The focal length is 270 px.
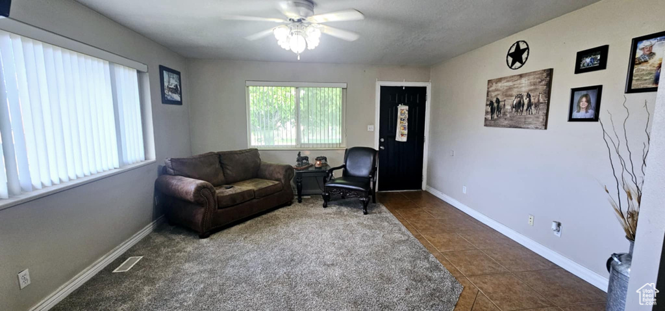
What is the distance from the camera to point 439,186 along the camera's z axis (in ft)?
15.1

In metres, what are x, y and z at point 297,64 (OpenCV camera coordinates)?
(-0.59, -1.53, 4.48)

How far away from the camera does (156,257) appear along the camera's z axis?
8.37 feet

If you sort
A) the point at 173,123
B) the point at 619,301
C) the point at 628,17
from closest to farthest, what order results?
the point at 619,301, the point at 628,17, the point at 173,123

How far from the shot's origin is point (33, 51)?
1.85m

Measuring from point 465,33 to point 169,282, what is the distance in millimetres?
3739

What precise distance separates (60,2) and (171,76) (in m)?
1.68

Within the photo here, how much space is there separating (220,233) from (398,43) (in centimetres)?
314

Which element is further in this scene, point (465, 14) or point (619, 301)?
point (465, 14)

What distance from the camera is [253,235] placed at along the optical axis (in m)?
3.06

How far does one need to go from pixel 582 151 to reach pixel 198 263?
140 inches

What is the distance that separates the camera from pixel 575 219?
7.70 ft

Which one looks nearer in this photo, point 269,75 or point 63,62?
point 63,62

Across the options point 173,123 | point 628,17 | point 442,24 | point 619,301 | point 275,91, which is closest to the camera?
point 619,301

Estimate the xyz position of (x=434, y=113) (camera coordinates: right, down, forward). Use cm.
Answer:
(182, -74, 471)

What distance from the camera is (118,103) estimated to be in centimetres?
279

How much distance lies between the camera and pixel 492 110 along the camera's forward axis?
329 cm

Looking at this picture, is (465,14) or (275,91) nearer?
(465,14)

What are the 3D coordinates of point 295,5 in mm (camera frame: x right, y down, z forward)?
(-293, -1197, 2121)

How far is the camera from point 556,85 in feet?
8.20

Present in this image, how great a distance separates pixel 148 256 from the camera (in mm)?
2588

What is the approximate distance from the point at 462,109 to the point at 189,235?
4018 mm

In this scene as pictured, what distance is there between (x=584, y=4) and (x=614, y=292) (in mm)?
2180
